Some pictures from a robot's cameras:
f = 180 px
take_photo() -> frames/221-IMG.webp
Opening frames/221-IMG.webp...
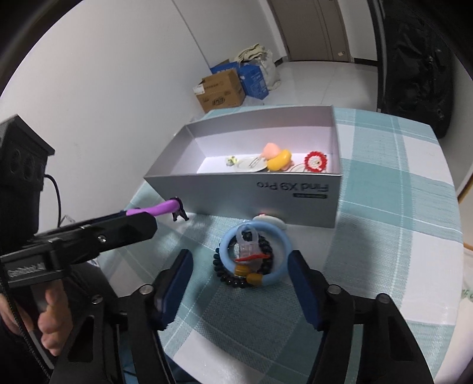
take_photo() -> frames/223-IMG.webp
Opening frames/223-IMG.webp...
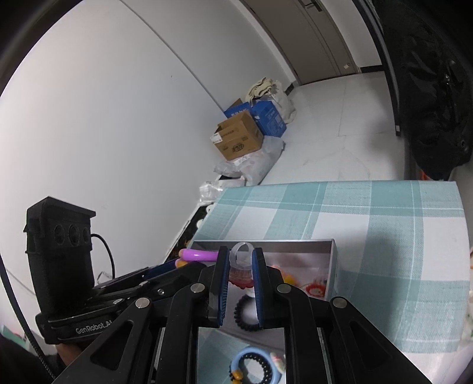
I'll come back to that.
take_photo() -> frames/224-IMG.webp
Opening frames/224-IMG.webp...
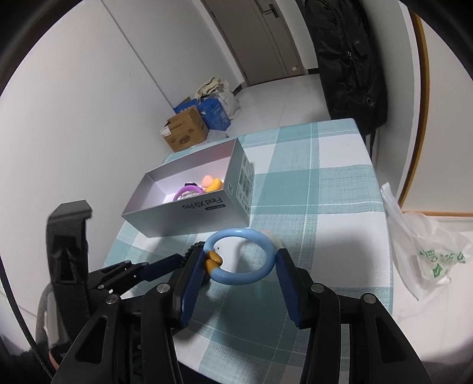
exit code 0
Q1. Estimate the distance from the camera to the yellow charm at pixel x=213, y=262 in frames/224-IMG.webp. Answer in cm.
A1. ~11 centimetres

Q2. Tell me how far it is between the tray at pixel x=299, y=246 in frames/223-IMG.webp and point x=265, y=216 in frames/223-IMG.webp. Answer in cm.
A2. ~13 centimetres

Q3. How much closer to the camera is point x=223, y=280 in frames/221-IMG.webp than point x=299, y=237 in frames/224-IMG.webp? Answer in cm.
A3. 3 centimetres

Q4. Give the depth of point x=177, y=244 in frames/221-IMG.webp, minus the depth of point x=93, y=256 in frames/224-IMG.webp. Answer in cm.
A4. -56 centimetres

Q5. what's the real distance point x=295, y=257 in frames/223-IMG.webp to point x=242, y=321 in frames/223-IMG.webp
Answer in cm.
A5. ~10 centimetres

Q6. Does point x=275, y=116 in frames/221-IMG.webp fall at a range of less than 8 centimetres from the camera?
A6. No

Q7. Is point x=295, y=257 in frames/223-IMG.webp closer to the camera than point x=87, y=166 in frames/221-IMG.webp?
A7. Yes

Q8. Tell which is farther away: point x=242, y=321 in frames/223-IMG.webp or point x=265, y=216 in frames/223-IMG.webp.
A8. Point x=265, y=216 in frames/223-IMG.webp

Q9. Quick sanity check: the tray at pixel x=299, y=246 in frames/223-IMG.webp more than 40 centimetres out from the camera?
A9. No

